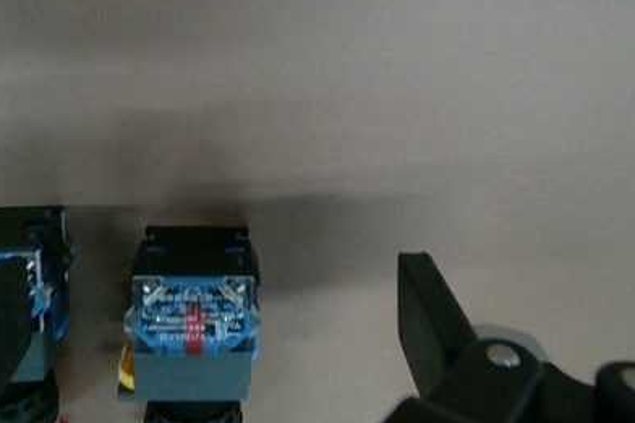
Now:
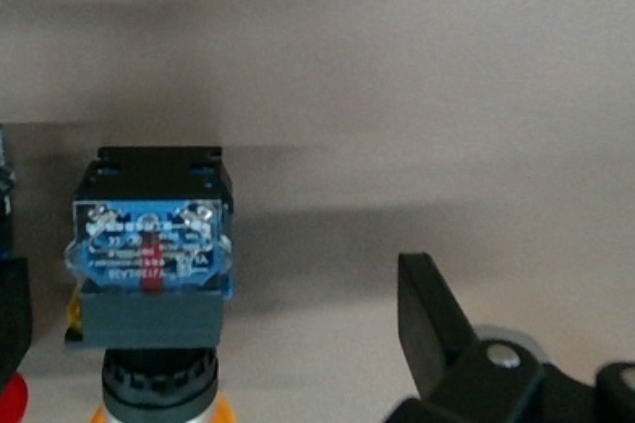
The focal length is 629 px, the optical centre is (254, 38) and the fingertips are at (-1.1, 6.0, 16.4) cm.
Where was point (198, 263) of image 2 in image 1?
[232, 328]
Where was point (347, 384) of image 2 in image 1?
out of view
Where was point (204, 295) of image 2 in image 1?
[236, 355]
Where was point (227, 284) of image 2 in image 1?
[254, 345]
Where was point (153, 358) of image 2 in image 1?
[190, 409]
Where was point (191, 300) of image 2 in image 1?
[226, 360]
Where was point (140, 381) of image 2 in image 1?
out of view
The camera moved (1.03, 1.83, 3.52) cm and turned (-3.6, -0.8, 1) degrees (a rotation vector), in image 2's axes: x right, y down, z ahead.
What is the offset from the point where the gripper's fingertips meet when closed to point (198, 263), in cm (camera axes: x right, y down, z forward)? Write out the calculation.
Same point in image 1: (232, 328)
Lens distortion: small
Corrected for the turn = (232, 328) rotated by (3.6, 0.8, -1) degrees = (246, 282)
Disparity in x = 246 - 198 = 48 px
Pixels from centre = 246 - 254 = -8 px
Depth = (focal length * move right - pixels from centre * move ahead) / disparity = (629 * 1.03 - (-8) * 3.52) / 48 = (647.87 - (-28.16)) / 48 = 676.03 / 48 = 14.1 cm
Right of the camera = (x - centre x) * depth / focal length = (198 - 254) * 14.1 / 629 = -1.3 cm
Down from the camera = (y - centre y) * depth / focal length = (263 - 38) * 14.1 / 629 = 5.0 cm
From the fingertips = (right, down, depth) - fingertips = (-1.3, 5.0, 14.1) - (-1.1, 6.0, 16.4) = (-0.2, -1.0, -2.3) cm
Between the fingers? maybe
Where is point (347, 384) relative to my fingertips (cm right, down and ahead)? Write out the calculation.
Same point in image 1: out of view, so can't triangulate
Depth by eye: about 18.2 cm
Right of the camera = (x - centre x) * depth / focal length = (347 - 254) * 18.2 / 629 = 2.7 cm
Down from the camera = (y - centre y) * depth / focal length = (384 - 38) * 18.2 / 629 = 10.0 cm
From the fingertips = (right, down, depth) - fingertips = (2.7, 10.0, 18.2) - (-1.1, 6.0, 16.4) = (3.8, 4.0, 1.8) cm
Between the fingers? no
